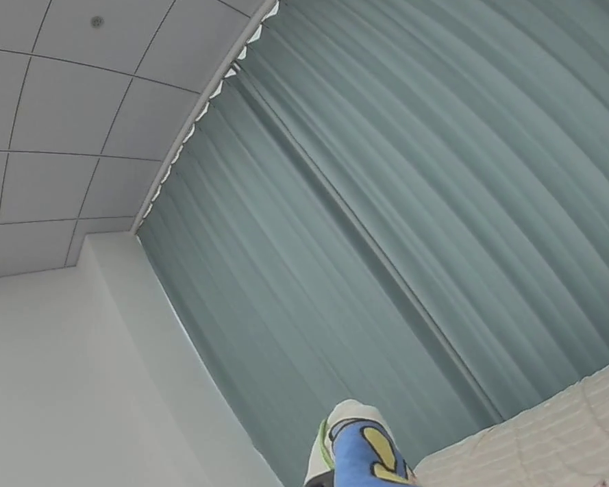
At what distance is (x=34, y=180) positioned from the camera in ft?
6.584

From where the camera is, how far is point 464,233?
4.782ft

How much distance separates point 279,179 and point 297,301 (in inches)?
27.66

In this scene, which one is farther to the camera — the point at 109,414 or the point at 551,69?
the point at 109,414

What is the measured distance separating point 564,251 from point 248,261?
172.5cm

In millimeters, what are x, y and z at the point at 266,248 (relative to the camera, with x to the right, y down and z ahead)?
(-230, 27, 2130)

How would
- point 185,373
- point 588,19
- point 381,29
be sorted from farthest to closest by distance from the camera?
point 185,373 > point 381,29 > point 588,19

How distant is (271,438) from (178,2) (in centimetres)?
274.4

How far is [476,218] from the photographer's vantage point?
4.680 feet

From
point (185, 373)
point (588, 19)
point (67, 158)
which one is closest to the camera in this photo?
point (588, 19)

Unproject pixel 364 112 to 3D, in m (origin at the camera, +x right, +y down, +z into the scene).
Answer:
(0.290, -0.653, 1.715)

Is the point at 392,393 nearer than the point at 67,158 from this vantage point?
Yes

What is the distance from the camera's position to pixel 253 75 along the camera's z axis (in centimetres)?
214.8

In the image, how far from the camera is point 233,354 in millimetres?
2369

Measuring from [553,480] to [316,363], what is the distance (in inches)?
57.57

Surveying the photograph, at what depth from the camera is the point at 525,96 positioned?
1276 millimetres

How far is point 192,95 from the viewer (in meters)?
2.326

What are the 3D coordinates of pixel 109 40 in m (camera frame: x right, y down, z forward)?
(-1.043, -1.104, 1.668)

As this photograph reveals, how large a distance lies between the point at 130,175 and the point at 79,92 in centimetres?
83.3

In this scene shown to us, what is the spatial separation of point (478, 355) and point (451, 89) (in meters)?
1.201

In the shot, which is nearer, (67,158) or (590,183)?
(590,183)

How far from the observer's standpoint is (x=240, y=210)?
7.354 feet

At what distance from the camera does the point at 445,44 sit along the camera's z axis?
1460mm
